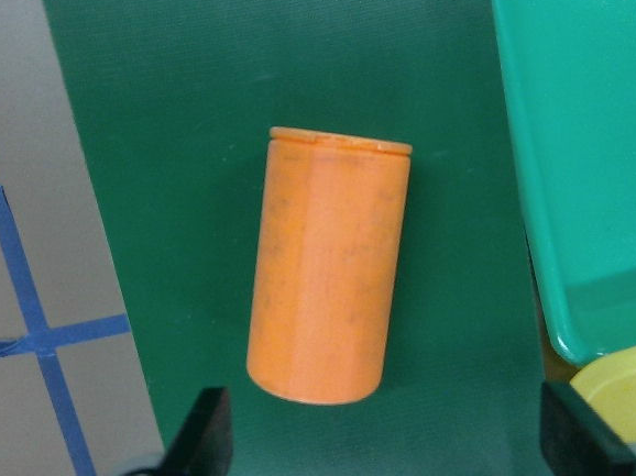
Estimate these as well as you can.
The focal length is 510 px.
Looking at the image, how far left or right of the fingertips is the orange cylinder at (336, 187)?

Maybe 1.4 cm left.

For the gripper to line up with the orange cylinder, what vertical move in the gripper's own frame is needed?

Target offset 6.6 cm up.

